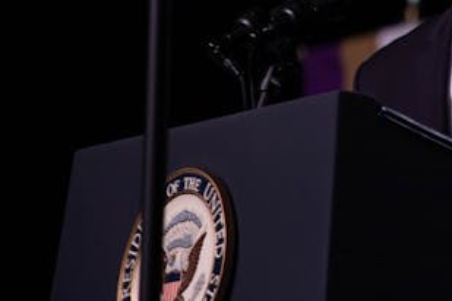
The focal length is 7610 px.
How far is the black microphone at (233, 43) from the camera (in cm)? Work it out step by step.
Edge pixels: (212, 58), (267, 11)
True span across the view ~ 9.0 cm
Apparent span = sqrt((267 - 212)**2 + (58 - 11)**2) = 72 px
Depth = focal length * true span / apparent span = 7610 * 9.0 / 72 = 951.2 cm
